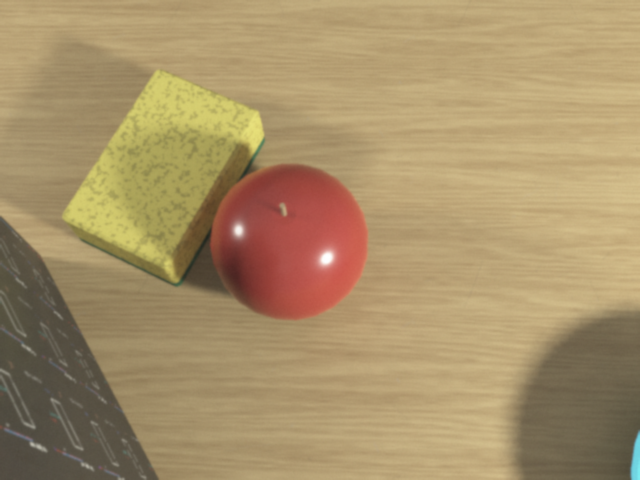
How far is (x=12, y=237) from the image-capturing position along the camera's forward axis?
17.39 inches

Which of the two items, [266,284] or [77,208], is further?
[77,208]

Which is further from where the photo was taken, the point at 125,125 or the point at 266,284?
the point at 125,125

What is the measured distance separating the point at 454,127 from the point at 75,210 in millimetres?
225

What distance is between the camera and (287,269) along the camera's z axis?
16.52 inches

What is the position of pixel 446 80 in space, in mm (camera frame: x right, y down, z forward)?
(77, -98, 532)

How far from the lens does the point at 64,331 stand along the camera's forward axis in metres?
0.43

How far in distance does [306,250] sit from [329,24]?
193mm

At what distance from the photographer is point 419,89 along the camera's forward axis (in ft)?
1.74

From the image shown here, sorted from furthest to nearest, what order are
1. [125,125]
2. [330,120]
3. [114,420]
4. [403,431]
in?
[330,120]
[125,125]
[403,431]
[114,420]

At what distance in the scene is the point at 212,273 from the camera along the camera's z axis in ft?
1.62

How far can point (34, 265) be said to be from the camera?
459mm

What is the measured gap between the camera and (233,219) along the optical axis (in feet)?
1.41

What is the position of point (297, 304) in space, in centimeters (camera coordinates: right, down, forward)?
(-1.1, 3.2, 43.1)

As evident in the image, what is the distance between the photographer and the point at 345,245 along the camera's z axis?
429 millimetres

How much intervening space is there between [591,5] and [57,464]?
0.43 m

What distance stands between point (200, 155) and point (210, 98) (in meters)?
0.04
